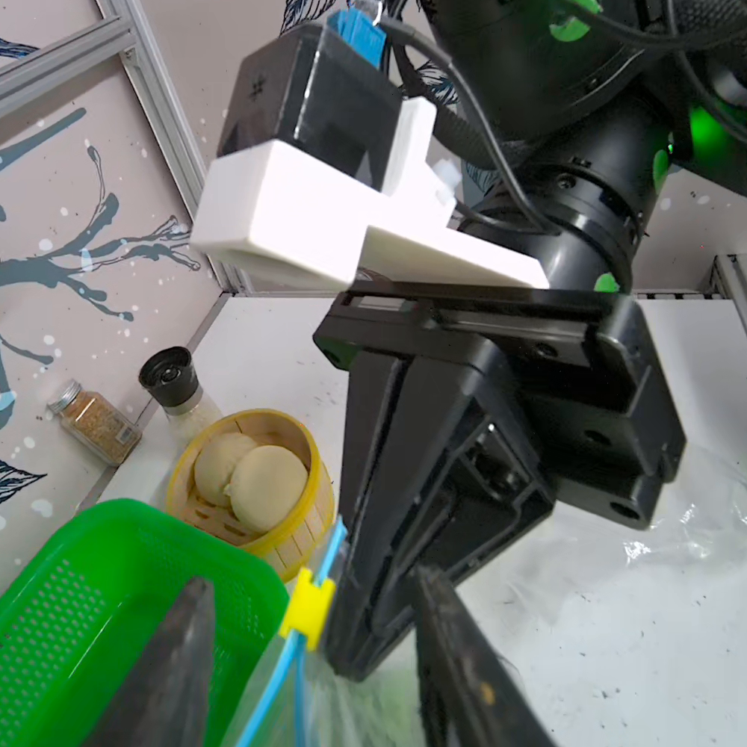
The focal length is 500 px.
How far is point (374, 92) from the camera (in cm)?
10.8
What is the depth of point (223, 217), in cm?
10.5
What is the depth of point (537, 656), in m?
0.39
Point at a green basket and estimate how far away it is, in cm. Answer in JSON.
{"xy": [18, 698], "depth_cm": 43.5}
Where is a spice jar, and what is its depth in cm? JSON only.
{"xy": [87, 414], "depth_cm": 63.3}
